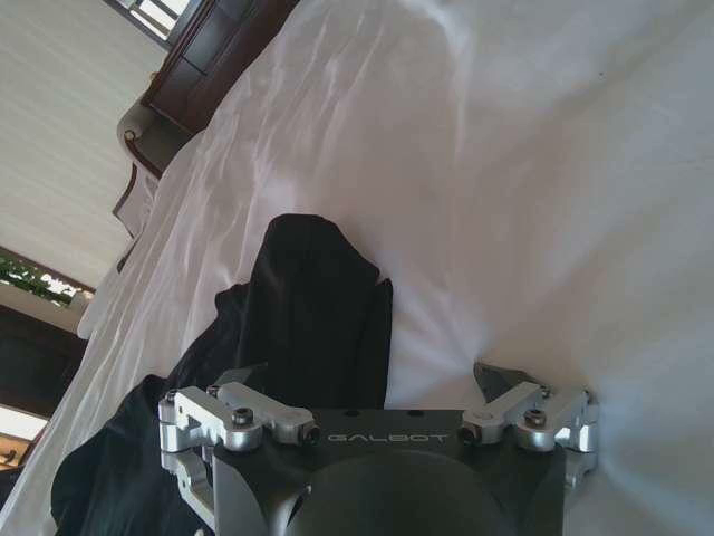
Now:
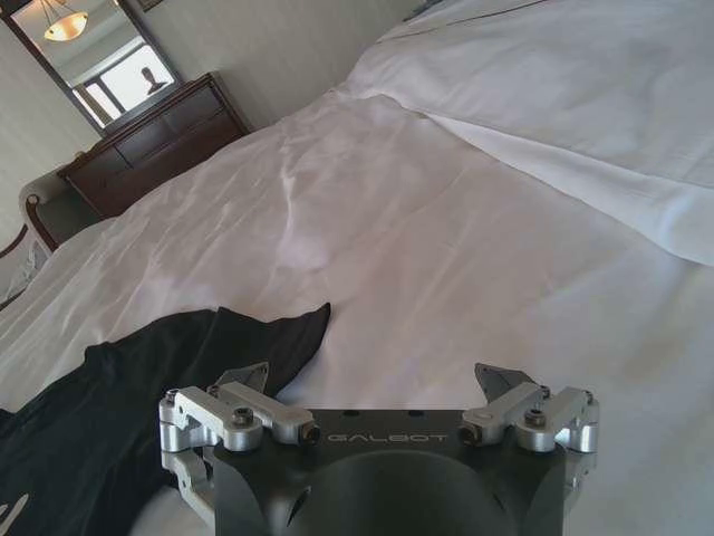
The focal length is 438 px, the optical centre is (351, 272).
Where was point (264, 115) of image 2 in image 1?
out of view
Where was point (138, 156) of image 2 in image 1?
[208, 60]
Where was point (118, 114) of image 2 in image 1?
[175, 21]
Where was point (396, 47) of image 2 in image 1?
out of view
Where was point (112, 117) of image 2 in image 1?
[170, 28]
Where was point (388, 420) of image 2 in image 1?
on the gripper
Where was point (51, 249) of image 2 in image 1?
[159, 180]
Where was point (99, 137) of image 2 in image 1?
[165, 52]
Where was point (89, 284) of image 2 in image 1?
[198, 209]
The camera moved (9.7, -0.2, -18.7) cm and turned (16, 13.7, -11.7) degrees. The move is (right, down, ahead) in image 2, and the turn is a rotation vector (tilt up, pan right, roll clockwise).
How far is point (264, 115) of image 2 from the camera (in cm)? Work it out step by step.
Match in image 1: out of view, so can't triangulate
Depth ≈ 324.7 cm
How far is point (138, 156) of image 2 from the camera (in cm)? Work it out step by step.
Match in image 1: (208, 60)
Lens distortion: small
Without the rotation = (208, 60) rotated by (-16, -13.7, 11.7) degrees = (138, 149)
Shift in y = 149 − 156 = -7 px, too small to triangulate
Depth ≈ 275.7 cm
